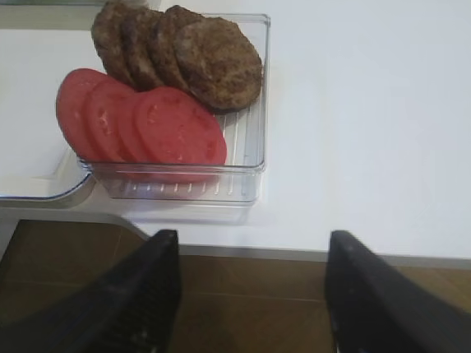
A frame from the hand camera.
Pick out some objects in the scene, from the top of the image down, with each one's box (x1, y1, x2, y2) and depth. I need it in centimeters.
- brown meat patty: [147, 5, 204, 92]; 33.5 cm
- brown meat patty: [121, 7, 164, 91]; 33.7 cm
- clear plastic tray: [81, 14, 270, 204]; 32.9 cm
- brown meat patty: [174, 18, 262, 110]; 35.8 cm
- red tomato slice: [56, 68, 112, 160]; 28.5 cm
- red tomato slice: [84, 81, 135, 161]; 29.3 cm
- red tomato slice: [135, 87, 227, 165]; 31.5 cm
- red tomato slice: [118, 93, 158, 163]; 28.7 cm

